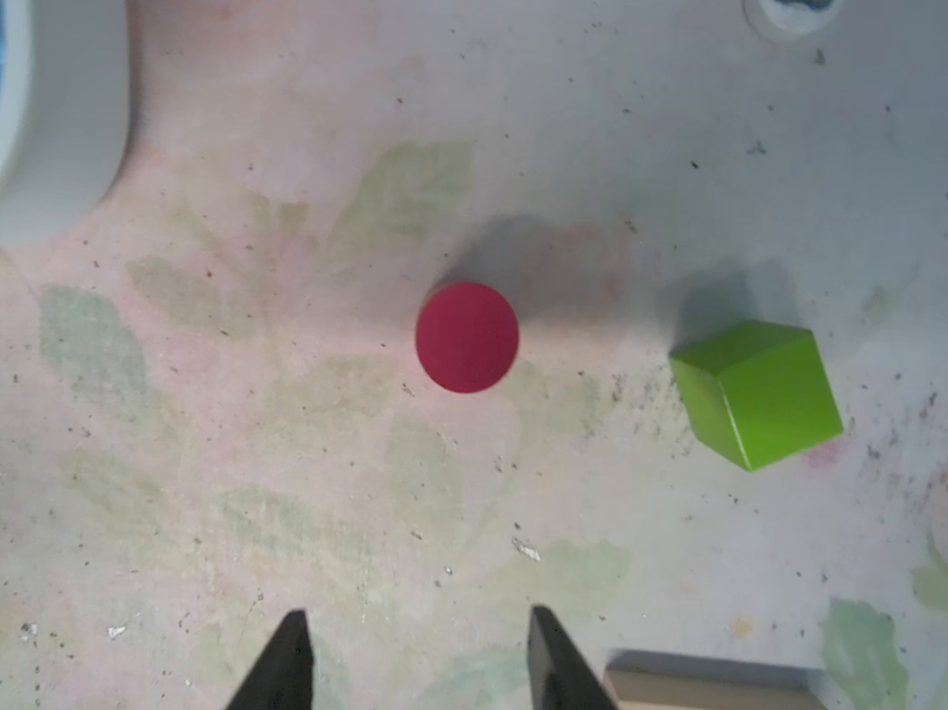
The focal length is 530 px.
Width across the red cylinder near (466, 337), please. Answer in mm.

29 mm

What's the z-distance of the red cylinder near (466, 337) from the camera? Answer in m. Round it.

0.15 m

